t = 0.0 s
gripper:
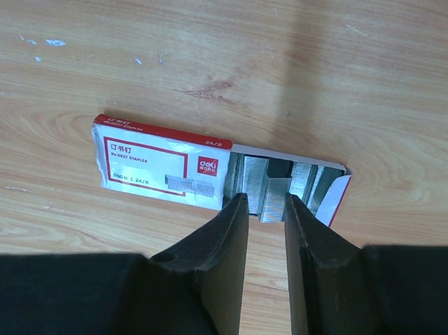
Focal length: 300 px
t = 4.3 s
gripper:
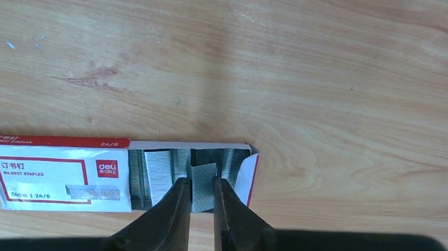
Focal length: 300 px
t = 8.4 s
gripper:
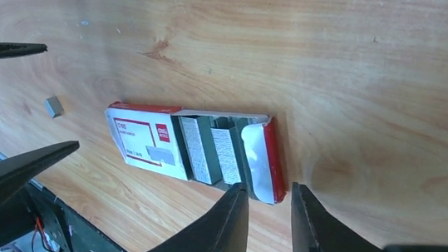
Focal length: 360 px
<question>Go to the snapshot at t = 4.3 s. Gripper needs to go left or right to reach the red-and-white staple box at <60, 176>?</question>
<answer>left</answer>
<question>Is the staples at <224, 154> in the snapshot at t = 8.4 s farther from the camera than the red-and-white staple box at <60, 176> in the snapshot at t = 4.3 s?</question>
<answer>yep</answer>
